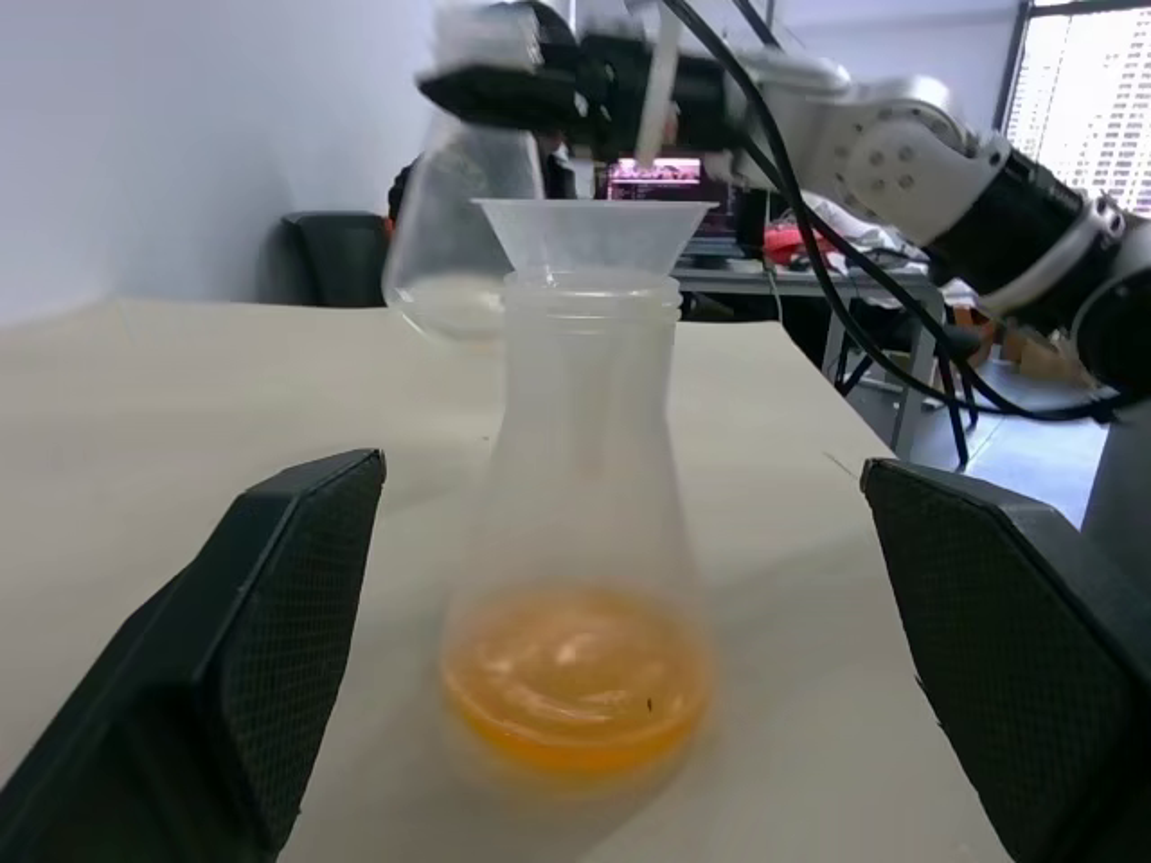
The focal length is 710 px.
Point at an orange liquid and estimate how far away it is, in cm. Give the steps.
Position in the image: (581, 711)
Opposite edges: (445, 680), (709, 680)
Apparent size = 709 - 445 = 264 px
Physical size ≈ 8.1 cm
Distance = focal length * physical size / apparent size = 710 * 8.1 / 264 = 21.8 cm
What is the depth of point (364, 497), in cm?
9.2
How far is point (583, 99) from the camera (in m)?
0.280
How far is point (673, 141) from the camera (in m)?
0.302
